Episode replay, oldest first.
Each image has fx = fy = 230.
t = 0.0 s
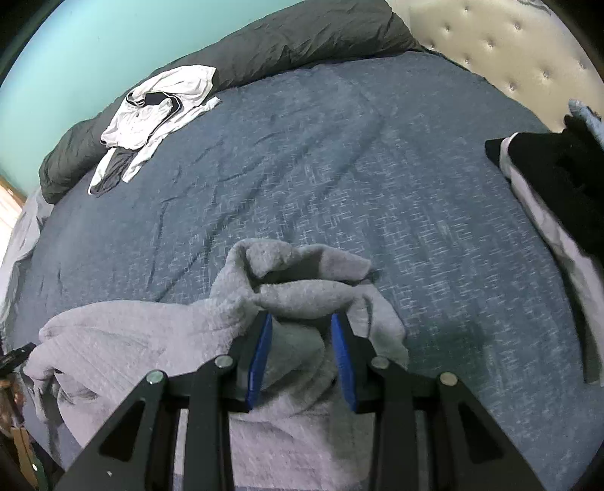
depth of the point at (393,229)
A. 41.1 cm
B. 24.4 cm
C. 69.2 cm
B
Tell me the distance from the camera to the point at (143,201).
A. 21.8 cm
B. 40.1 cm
B
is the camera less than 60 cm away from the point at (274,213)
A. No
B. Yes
B
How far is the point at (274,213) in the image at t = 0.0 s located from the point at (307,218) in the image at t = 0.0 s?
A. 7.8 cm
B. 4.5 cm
B
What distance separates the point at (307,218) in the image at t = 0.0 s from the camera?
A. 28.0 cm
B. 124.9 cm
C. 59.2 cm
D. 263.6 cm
A
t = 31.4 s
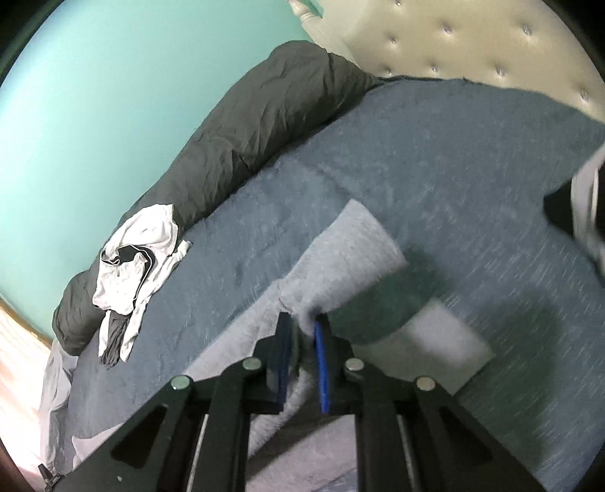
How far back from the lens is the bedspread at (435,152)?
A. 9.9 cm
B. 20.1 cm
B
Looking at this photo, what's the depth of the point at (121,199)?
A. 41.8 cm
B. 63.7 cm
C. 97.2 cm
B
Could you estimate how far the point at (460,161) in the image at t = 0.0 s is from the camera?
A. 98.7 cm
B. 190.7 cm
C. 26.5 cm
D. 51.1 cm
C
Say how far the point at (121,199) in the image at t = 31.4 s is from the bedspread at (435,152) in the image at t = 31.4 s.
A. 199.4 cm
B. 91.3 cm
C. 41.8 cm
B
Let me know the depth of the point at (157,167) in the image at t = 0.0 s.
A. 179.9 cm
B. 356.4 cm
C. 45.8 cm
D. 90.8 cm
C
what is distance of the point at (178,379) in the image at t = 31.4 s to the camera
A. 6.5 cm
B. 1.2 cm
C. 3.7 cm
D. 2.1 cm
A
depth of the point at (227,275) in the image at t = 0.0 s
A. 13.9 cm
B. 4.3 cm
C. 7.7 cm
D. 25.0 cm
A
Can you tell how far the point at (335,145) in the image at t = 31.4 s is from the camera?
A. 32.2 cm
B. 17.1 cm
A
